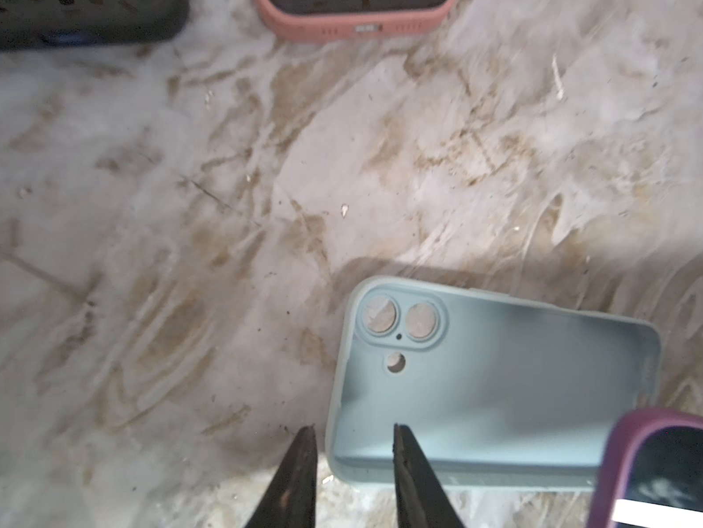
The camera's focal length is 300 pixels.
Moving the phone case at (489, 387) toward the pink-cased phone at (352, 17): is that a move to the left or to the right in this view?
Left.
To get the pink-cased phone at (352, 17) to the phone case at (489, 387), which way does it have to go in the frame: down or up?
Down.
Hey, the gripper's getting a bit close to the black-cased phone at (58, 22) — which way should it scoot sideways to back off?
Right.
hey, quick one: if someone slid the black-cased phone at (58, 22) over to the phone case at (489, 387), would it be getting closer to the camera or farther from it?
Farther.
Answer up or down. In the frame, which way is the black-cased phone at (58, 22) from the phone case at (489, 387)?
Up.
